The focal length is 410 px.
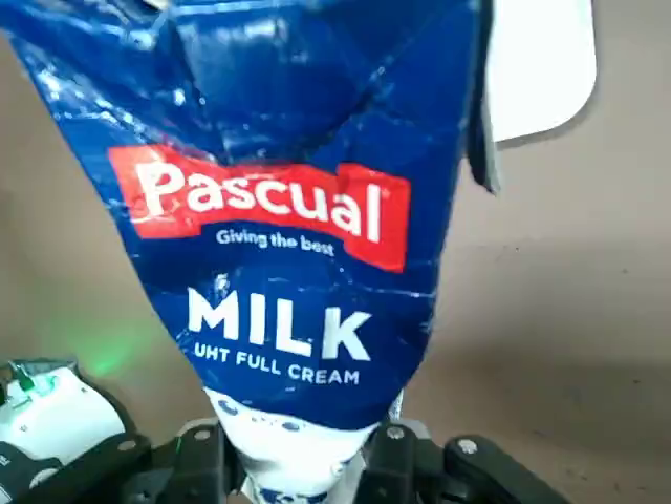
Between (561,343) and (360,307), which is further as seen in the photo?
(561,343)

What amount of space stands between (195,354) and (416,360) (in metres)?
0.05

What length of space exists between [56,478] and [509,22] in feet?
1.12

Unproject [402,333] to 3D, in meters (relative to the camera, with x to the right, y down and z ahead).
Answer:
(0.013, 0.016, 0.081)

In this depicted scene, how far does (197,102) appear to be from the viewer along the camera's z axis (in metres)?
0.07

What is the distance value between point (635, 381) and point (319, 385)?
0.38 metres

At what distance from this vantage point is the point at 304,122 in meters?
0.07

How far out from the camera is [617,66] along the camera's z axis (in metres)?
0.28

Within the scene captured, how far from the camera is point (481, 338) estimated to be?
0.38 meters

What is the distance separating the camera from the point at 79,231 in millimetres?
494

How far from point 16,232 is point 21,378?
0.24 meters

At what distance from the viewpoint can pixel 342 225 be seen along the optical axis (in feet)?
0.24

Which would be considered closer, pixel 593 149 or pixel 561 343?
pixel 593 149

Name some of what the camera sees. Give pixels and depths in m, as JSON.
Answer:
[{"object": "blue milk carton", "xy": [284, 242], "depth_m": 0.075}]

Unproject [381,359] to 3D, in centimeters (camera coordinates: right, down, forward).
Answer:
(0.9, 2.2, 8.4)

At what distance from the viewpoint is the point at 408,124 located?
0.06 metres

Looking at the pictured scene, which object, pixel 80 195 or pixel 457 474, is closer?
pixel 457 474

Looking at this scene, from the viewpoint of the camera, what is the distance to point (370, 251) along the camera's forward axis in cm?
7.4
